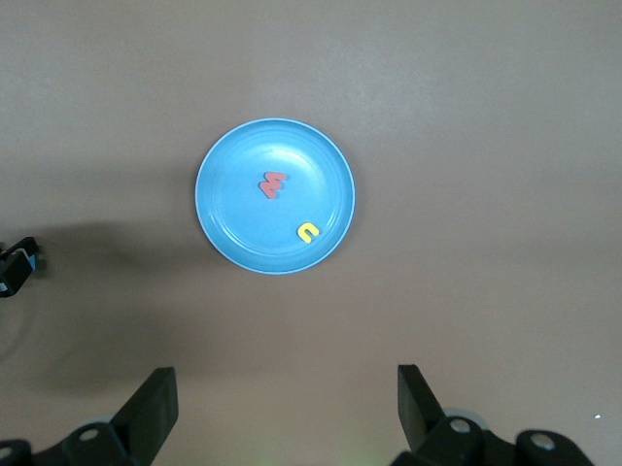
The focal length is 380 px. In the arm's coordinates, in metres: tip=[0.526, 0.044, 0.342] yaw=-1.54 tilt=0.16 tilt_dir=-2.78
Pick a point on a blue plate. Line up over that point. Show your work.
Blue plate: at (275, 193)
Going straight down, the gripper lands at: (288, 211)
Error right in the image ≈ -0.016 m
Error up in the image ≈ 0.024 m
Image right, in the arm's axes = (cos(yaw), sin(yaw)) = (cos(-1.54), sin(-1.54)) = (0.031, -1.000)
Image up, in the arm's axes = (-sin(yaw), cos(yaw)) = (1.000, 0.031)
Move = error right × image right + error up × image up = -0.016 × (0.031, -1.000) + 0.024 × (1.000, 0.031) = (0.024, 0.017) m
Target = tip + move = (0.526, 0.044) + (0.024, 0.017) = (0.550, 0.061) m
Distance to move = √(0.024² + 0.017²) = 0.029 m
Already lined up (within 0.02 m)? 0.029 ≥ 0.02, so no
